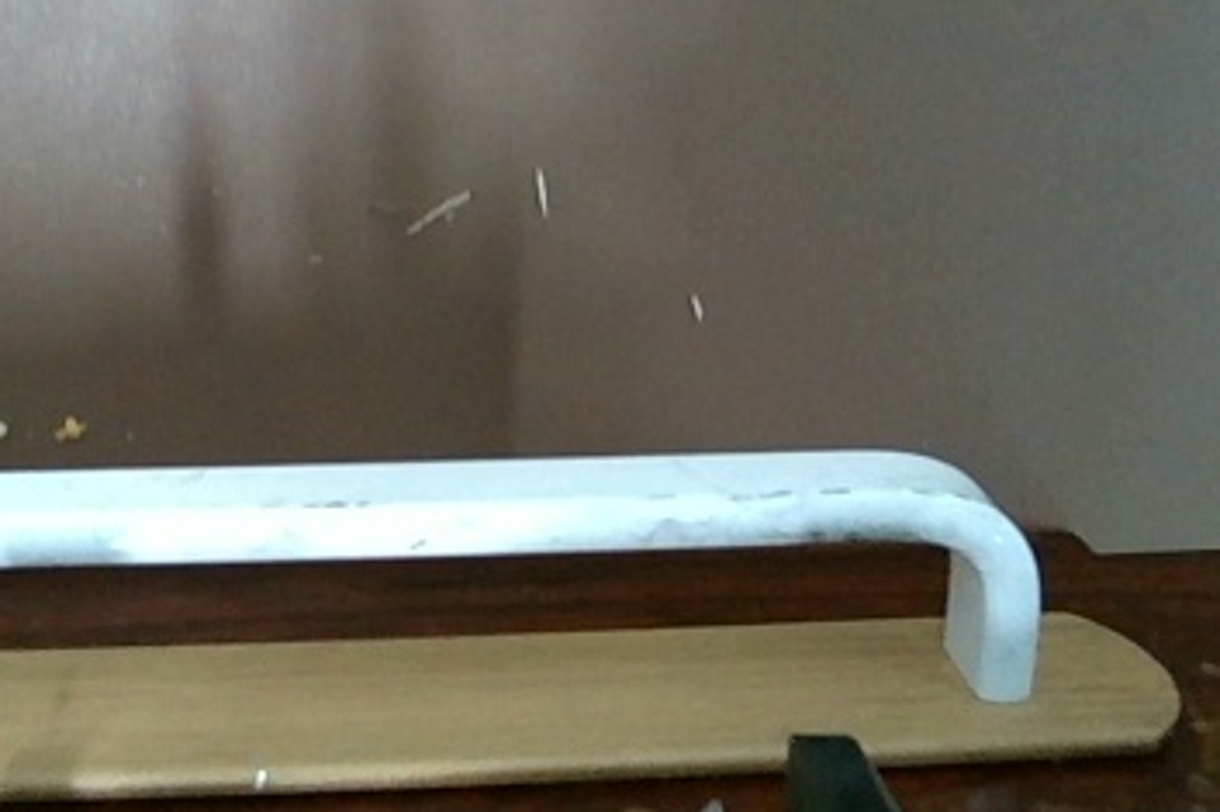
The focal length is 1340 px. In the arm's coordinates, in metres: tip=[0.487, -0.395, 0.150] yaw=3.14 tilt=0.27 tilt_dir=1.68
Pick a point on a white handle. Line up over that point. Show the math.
White handle: pixel (354, 540)
Spot straight below the gripper: (402, 292)
Offset right in the picture ≈ -0.004 m
Offset up in the picture ≈ 0.022 m (measured parallel to the ground, though from here the point appears below the landing spot)
Picture right, in the arm's axes = (cos(yaw), sin(yaw)) = (cos(3.14), sin(3.14)) = (-1.000, 0.002)
Picture up, in the arm's axes = (-sin(yaw), cos(yaw)) = (-0.002, -1.000)
Move = offset right × picture right + offset up × picture up = -0.004 × (-1.000, 0.002) + 0.022 × (-0.002, -1.000) = (0.004, -0.022) m
Target = tip + move = (0.487, -0.395) + (0.004, -0.022) = (0.491, -0.417) m
Length of the move = √(0.004² + (-0.022)²) = 0.022 m
Already lined up (within 0.02 m)? 0.022 ≥ 0.02, so no
